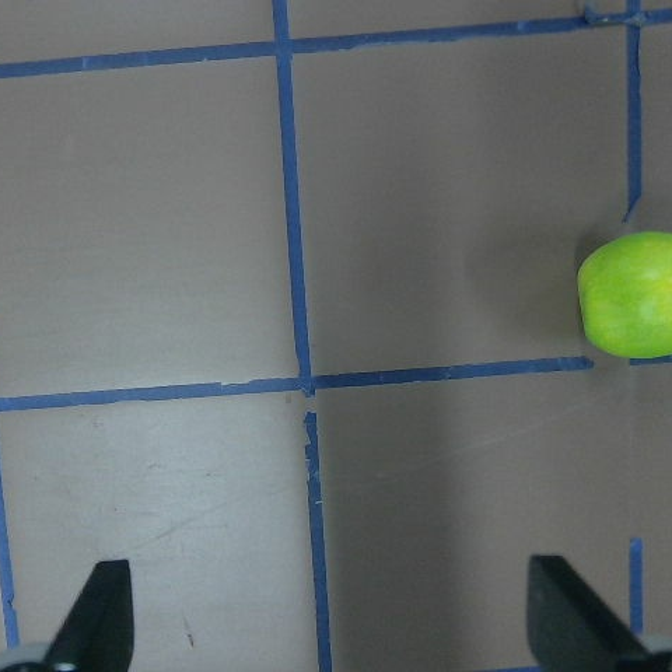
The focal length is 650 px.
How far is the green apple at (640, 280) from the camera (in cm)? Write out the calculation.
True size ≈ 7.9 cm
Opposite edges: (634, 235), (652, 357)
Size in the image = sqrt((652 - 634)^2 + (357 - 235)^2) = 123 px
Distance = focal length * true size / size in the image = 650 * 7.9 / 123 = 41.7 cm
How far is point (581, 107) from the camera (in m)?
0.456
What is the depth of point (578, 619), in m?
0.119
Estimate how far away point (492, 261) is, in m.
0.469
